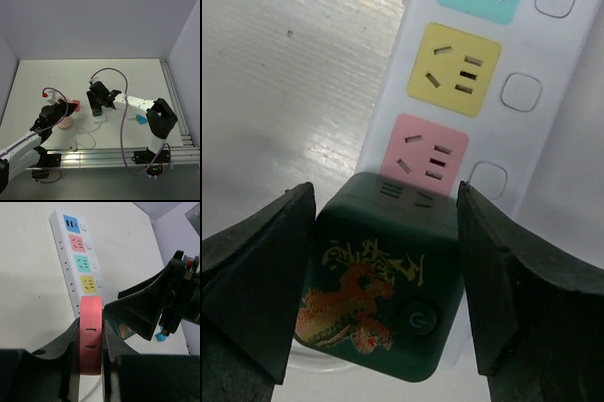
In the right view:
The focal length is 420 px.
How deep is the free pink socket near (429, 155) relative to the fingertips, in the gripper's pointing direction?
1.5 inches.
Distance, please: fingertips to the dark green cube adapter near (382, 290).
1.3 inches.
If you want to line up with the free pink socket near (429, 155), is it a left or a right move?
Right.
